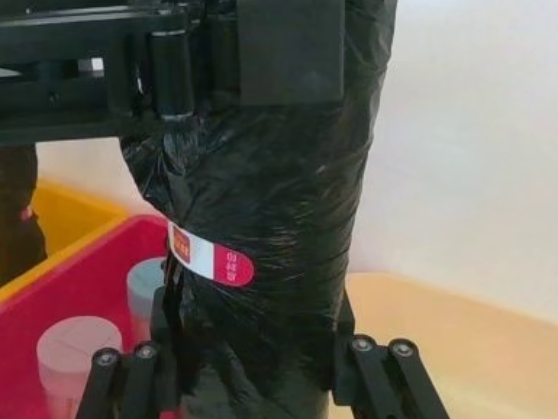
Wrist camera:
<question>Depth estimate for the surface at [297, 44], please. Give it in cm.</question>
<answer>10.5 cm</answer>
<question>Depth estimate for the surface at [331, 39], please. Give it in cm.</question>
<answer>10.5 cm</answer>
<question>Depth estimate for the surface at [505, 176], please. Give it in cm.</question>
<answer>38.2 cm</answer>
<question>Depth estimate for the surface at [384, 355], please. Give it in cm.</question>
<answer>15.4 cm</answer>
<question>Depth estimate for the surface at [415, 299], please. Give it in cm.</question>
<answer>43.1 cm</answer>
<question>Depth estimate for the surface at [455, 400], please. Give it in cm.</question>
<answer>43.4 cm</answer>
